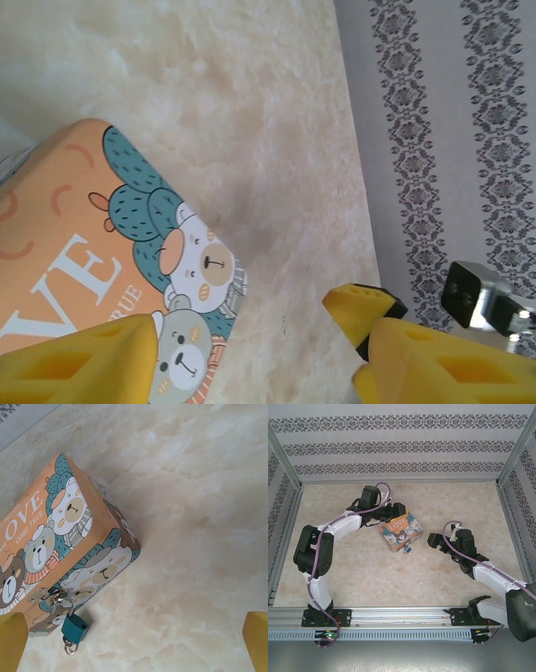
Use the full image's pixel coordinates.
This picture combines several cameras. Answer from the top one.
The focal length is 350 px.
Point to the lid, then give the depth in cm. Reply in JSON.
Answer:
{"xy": [79, 256], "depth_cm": 12.7}

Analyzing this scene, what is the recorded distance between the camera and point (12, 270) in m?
0.109

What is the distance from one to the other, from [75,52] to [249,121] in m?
0.172

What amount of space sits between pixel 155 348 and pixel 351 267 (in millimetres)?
476

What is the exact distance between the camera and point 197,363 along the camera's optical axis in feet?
0.560

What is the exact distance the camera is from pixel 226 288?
19.3 cm

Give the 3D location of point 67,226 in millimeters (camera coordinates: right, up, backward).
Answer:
(-73, -9, -125)

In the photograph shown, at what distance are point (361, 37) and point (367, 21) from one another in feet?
0.081

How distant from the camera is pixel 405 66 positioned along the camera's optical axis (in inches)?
23.52

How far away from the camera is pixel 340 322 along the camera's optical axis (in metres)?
0.312

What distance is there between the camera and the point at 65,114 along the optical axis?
0.651 feet

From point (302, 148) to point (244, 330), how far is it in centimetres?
22.6

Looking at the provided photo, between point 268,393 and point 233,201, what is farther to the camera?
point 268,393

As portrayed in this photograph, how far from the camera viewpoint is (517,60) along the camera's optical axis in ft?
1.704

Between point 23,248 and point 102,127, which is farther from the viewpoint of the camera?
point 102,127

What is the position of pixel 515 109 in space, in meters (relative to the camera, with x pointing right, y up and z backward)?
(0.376, 0.140, -0.536)

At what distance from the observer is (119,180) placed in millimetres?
144

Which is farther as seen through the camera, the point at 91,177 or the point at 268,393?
the point at 268,393
